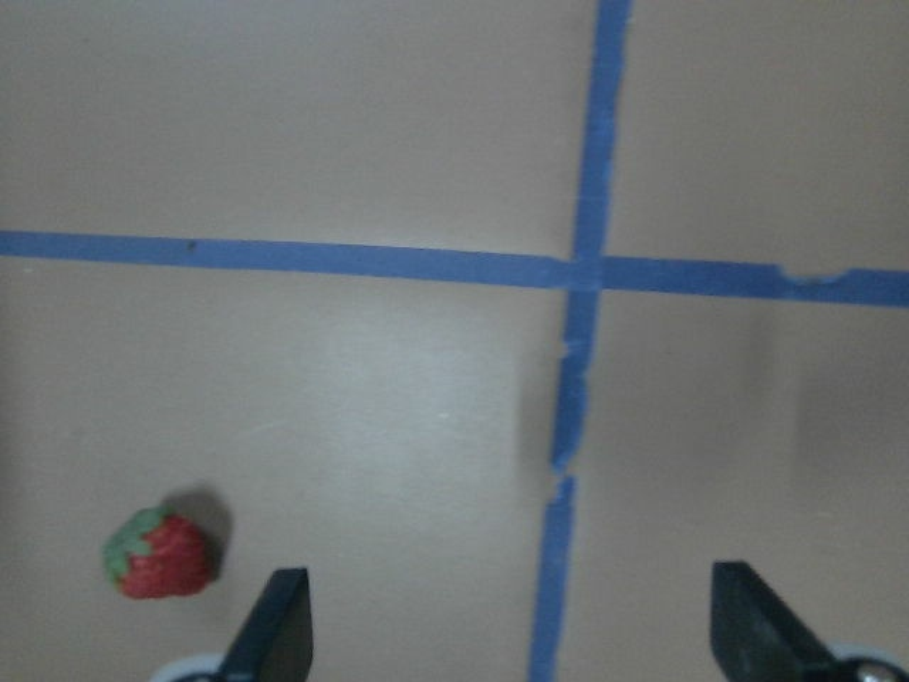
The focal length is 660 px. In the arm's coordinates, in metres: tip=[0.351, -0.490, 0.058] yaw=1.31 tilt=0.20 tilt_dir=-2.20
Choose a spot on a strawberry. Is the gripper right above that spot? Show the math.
Strawberry: pixel (156, 557)
Where the gripper would land: (527, 515)
Error right in the image ≈ -0.130 m
Error up in the image ≈ -0.017 m
Image right, in the arm's axes = (cos(yaw), sin(yaw)) = (cos(1.31), sin(1.31)) = (0.258, 0.966)
Image up, in the arm's axes = (-sin(yaw), cos(yaw)) = (-0.966, 0.258)
Move = error right × image right + error up × image up = -0.130 × (0.258, 0.966) + (-0.017) × (-0.966, 0.258) = (-0.017, -0.130) m
New position = tip + move = (0.351, -0.490) + (-0.017, -0.130) = (0.334, -0.620) m
Length of the move = √((-0.017)² + (-0.130)²) = 0.131 m
Lined up (within 0.02 m)? 0.131 ≥ 0.02, so no
